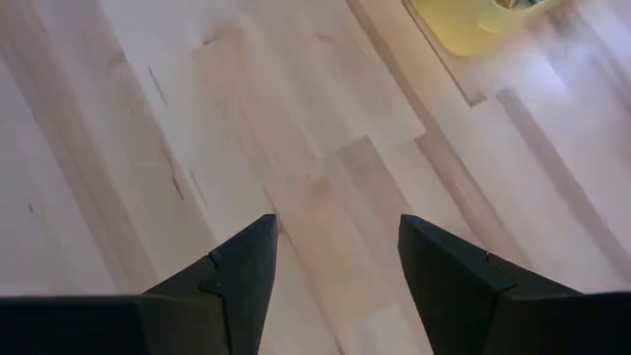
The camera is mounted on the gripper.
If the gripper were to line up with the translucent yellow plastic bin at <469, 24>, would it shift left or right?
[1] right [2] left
1
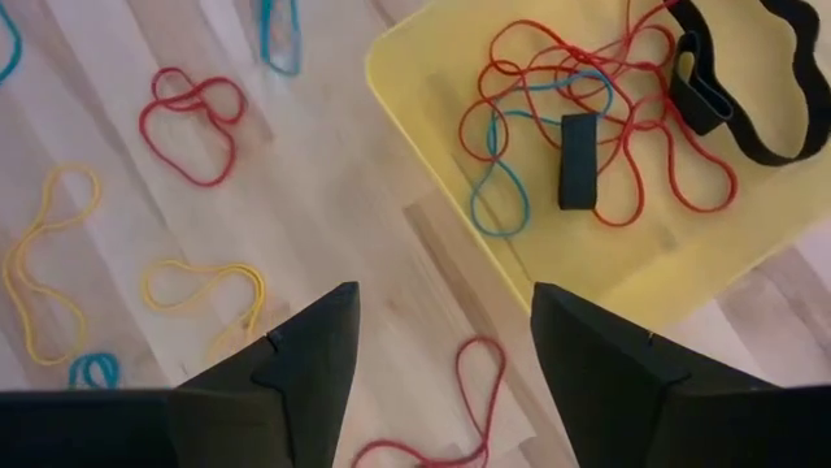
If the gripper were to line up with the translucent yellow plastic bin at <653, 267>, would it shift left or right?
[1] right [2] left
1
